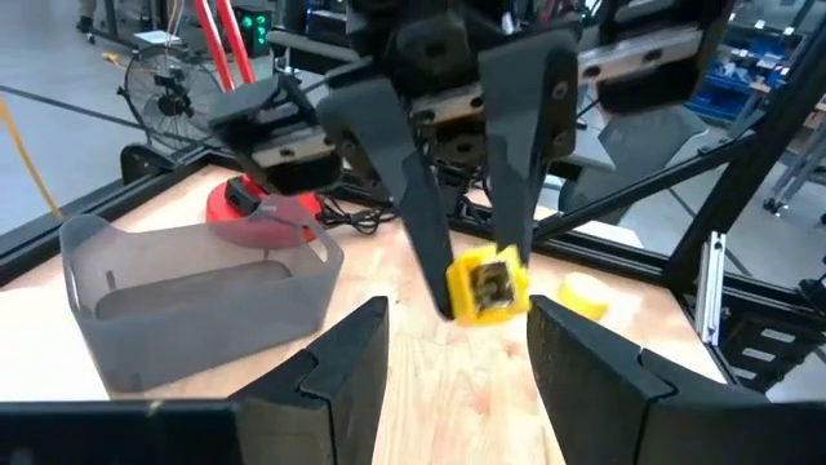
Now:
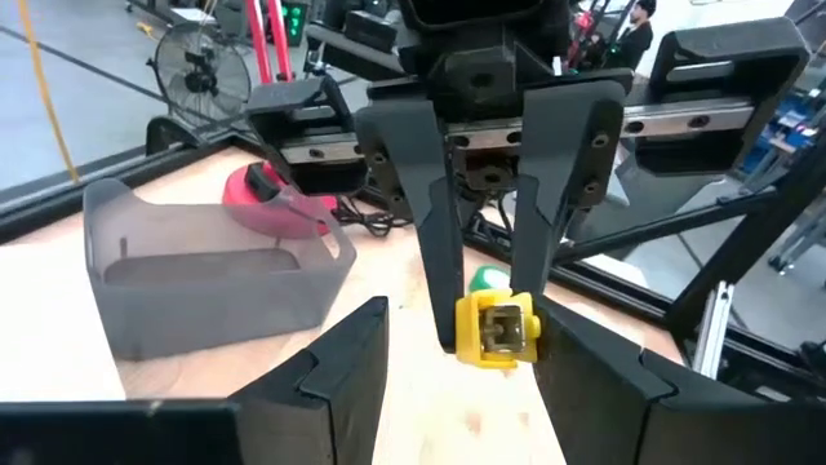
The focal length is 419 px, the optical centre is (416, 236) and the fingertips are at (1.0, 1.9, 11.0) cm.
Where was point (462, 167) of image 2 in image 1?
[433, 141]
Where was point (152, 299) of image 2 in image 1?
[143, 328]
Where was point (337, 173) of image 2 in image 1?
[310, 168]
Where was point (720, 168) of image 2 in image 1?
[679, 98]
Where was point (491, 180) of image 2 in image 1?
[463, 149]
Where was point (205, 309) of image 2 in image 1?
[199, 330]
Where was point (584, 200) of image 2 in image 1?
[555, 153]
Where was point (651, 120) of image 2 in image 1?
[606, 62]
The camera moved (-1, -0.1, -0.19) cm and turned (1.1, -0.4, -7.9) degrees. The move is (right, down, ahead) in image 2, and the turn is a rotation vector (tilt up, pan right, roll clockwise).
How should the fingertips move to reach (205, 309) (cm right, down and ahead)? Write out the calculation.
Match in image 1: (199, 330)
Lens distortion: small
Corrected for the turn = (199, 330) rotated by (-1.1, 0.4, 7.9) degrees = (190, 308)
Disparity in x = 190 − 205 = -15 px
Pixels from centre = 190 − 416 = -226 px
Depth = (focal length × move right − pixels from centre × move ahead) ÷ disparity = (419 × (-1) − (-226) × (-0.19)) ÷ (-15) = (-419 − 42.94) ÷ (-15) = -461.94 ÷ (-15) = 30.8 cm
Right of the camera = (x − centre x) × depth ÷ focal length = (205 − 416) × 30.8 ÷ 419 = -15.5 cm
Down from the camera = (y − centre y) × depth ÷ focal length = (309 − 236) × 30.8 ÷ 419 = 5.4 cm
Offset = (right, down, depth) − fingertips = (-15.5, 5.4, 30.8) − (1.0, 1.9, 11.0) = (-16.5, 3.5, 19.8) cm
Is that point where the fingertips would close? no
